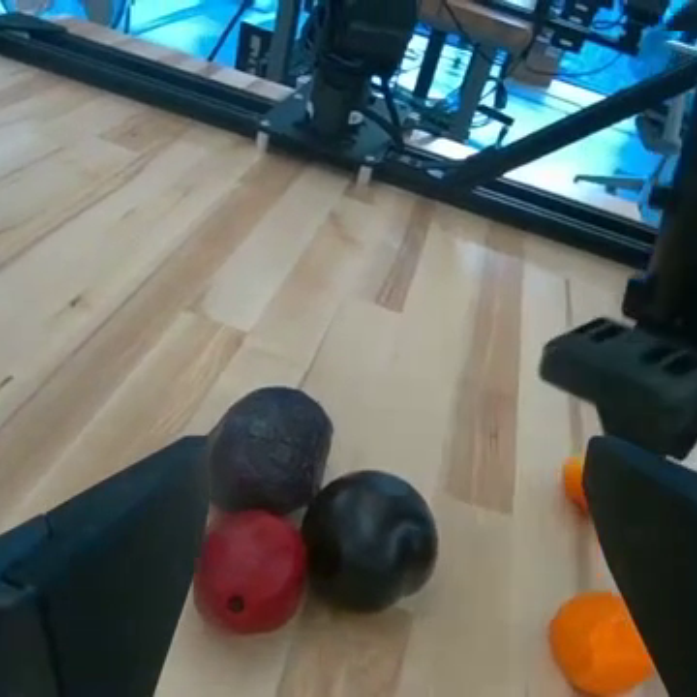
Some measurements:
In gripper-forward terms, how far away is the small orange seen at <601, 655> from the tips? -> About 4.1 inches along the axis.
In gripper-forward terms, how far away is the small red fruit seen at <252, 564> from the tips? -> About 3.7 inches along the axis.
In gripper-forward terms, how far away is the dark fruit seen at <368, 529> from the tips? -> About 4.6 inches along the axis.
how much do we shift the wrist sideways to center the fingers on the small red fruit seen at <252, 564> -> Roughly 1.9 inches to the left for the small red fruit seen at <252, 564>.
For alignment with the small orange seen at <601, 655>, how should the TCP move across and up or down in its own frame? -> The sideways and vertical offset from the gripper's axis to the small orange seen at <601, 655> is 3.7 inches to the right and 5.9 inches down.
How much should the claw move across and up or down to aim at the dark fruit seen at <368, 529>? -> 0.2 inches to the left and 3.8 inches down to line up with the dark fruit seen at <368, 529>.
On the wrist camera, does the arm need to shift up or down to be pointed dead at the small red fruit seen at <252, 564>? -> Looks like down.
